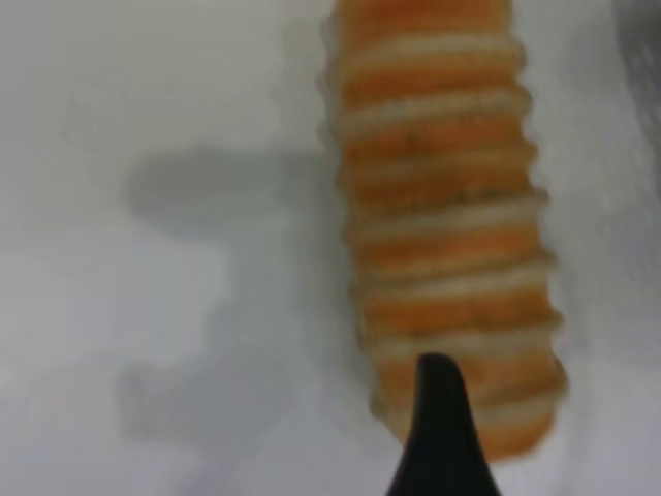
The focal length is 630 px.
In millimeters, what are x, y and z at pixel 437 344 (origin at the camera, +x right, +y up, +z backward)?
(31, -27, -194)

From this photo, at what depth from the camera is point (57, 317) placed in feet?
0.71

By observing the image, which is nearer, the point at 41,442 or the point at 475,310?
the point at 475,310

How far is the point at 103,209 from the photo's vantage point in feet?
0.72

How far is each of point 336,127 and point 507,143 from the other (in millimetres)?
59

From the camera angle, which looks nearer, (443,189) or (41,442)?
(443,189)

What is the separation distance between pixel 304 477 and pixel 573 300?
11.9cm

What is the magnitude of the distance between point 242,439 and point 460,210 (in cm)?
11.2

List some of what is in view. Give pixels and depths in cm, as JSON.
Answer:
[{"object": "bread", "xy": [443, 207], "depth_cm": 19.3}]

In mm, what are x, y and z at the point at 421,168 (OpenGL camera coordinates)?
(26, 27, -194)

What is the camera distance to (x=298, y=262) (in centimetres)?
22.6

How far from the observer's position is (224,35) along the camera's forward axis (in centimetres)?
22.1

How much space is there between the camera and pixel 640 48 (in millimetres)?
237

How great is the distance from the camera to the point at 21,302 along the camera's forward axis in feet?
0.71

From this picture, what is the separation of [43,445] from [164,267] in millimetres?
73

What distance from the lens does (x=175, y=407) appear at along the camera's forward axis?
223mm

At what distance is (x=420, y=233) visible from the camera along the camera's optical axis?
195 mm
